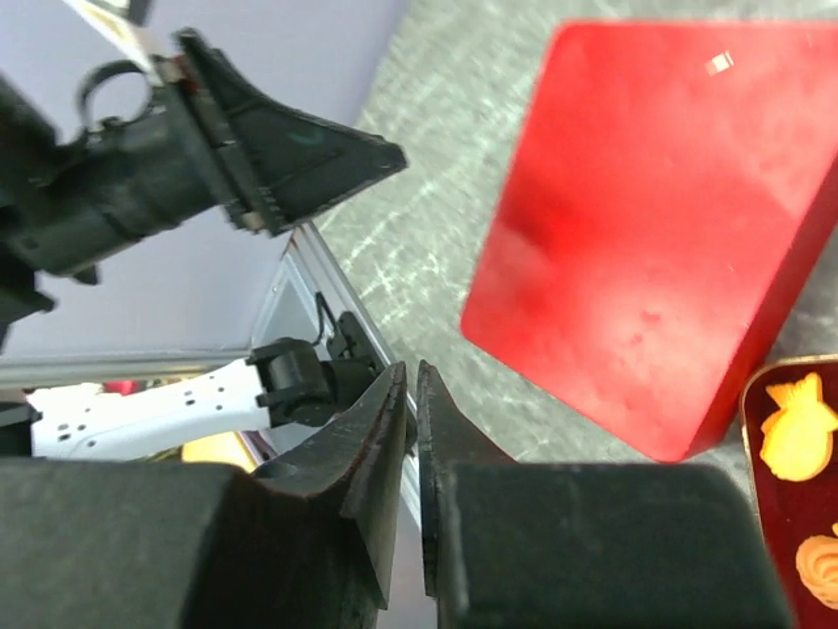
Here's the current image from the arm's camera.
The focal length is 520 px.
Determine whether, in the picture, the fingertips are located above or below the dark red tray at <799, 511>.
In the picture, the fingertips are above the dark red tray at <799, 511>.
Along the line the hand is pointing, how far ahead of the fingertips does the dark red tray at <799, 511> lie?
Still 2.4 centimetres.
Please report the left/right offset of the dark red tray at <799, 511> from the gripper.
22.7 centimetres right, roughly.
